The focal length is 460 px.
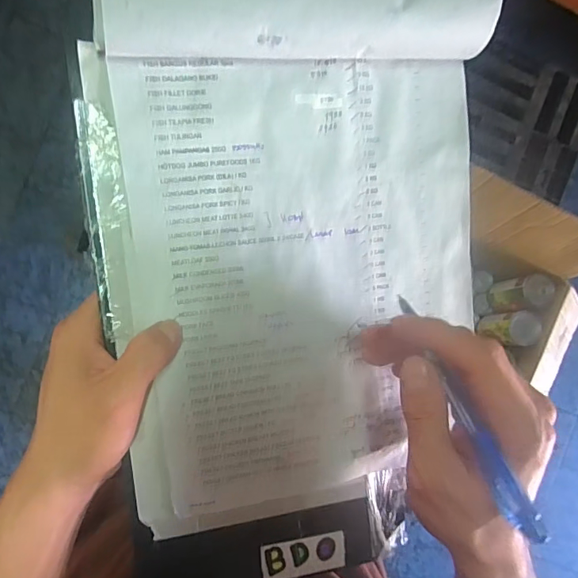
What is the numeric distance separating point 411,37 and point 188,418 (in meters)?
0.250

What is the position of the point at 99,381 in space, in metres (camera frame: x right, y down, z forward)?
(-0.096, 0.047, 0.221)

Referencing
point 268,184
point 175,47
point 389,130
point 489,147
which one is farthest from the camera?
point 489,147

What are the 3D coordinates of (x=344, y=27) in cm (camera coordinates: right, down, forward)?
(2.7, -13.6, 27.3)

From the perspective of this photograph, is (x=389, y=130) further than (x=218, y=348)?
Yes

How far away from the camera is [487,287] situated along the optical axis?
1.179m

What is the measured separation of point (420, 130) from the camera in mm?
314

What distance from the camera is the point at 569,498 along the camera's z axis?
1.638m

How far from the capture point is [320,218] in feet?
0.949

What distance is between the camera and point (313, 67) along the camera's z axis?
28.9cm

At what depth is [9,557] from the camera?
0.217m

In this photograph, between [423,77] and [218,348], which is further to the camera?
[423,77]

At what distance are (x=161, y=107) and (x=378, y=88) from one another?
13.2cm

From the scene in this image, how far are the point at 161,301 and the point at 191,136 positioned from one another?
9.1 cm

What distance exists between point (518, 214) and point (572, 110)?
2.631 feet

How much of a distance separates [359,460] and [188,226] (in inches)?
7.18

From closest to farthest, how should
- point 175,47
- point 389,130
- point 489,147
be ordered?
point 175,47 < point 389,130 < point 489,147

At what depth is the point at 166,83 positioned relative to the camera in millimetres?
257

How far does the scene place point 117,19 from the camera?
233 mm

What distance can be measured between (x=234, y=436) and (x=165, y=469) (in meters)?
0.045

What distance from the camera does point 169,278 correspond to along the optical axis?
10.15 inches

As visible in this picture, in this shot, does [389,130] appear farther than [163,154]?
Yes

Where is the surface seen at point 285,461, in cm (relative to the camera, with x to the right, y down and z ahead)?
(-0.3, 10.8, 27.8)
